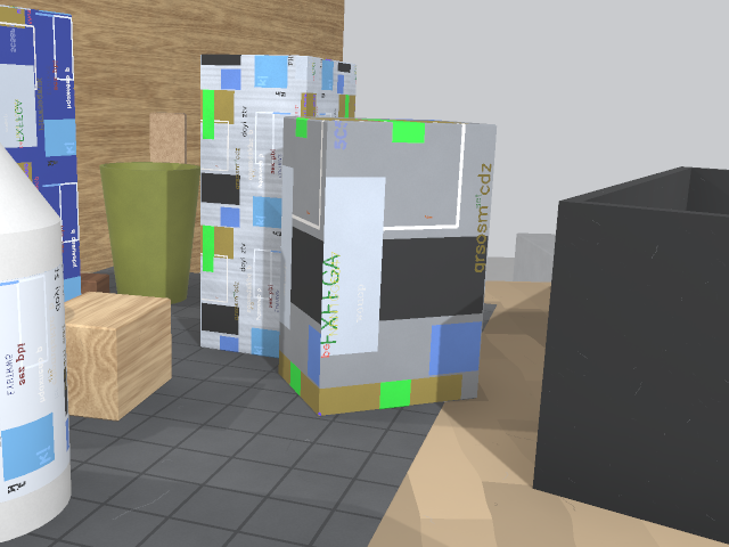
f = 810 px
**How long would a straight line from the box at 383,260 to the block at 115,352 be, in m? Return JSON.**
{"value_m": 0.136}

**How long would a straight line from the spot at 172,325 to the cup at 150,226 be, in m? Return JSON.**
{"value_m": 0.079}

**How long would a straight line from the spot at 115,468 to the spot at 456,366 be, in m? Return JSON.**
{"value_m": 0.182}

**How long would a straight line from the spot at 172,129 to the spot at 24,155 be, in m? Return JSON.**
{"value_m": 1.561}

**How long would a straight line from the spot at 575,397 to the spot at 283,277 be, in m? Return JSON.**
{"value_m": 0.184}

